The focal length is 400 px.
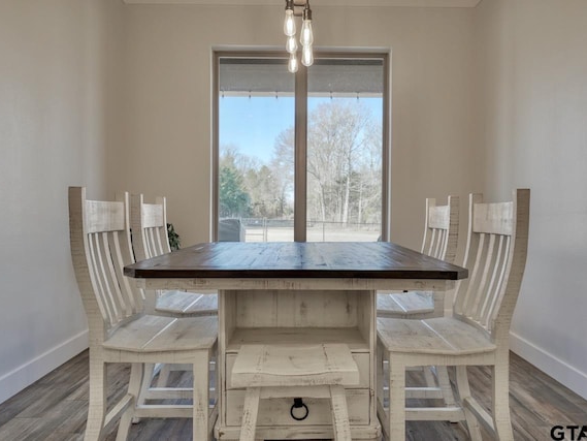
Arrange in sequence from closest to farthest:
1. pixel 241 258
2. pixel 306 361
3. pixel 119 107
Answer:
pixel 306 361 → pixel 241 258 → pixel 119 107

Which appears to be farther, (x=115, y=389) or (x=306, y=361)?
(x=115, y=389)

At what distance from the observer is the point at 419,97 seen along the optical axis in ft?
10.7

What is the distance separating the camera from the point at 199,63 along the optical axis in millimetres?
3268

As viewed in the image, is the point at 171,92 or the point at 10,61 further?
the point at 171,92

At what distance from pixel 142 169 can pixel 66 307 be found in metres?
1.20

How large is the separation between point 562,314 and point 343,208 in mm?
1784

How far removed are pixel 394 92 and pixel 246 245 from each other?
204 centimetres

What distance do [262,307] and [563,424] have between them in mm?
1436

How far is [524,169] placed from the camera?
256 cm

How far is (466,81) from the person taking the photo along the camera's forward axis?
10.6ft

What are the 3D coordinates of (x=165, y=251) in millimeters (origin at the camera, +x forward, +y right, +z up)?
(2235, -709, -172)

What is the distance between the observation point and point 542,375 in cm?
227

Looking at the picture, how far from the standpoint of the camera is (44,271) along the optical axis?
235 centimetres

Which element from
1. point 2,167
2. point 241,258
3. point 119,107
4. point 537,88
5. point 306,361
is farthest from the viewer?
point 119,107

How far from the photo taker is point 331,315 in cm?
143

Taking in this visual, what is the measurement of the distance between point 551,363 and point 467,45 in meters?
2.45

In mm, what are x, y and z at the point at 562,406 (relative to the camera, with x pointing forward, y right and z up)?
(1884, 1288, -888)

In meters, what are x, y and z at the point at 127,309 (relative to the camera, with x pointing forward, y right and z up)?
(1.59, -0.65, -0.35)

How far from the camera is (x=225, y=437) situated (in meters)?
1.19

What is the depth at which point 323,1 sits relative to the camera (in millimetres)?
3218

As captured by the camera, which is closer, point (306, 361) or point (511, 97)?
point (306, 361)

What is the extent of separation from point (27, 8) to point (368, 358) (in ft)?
8.14
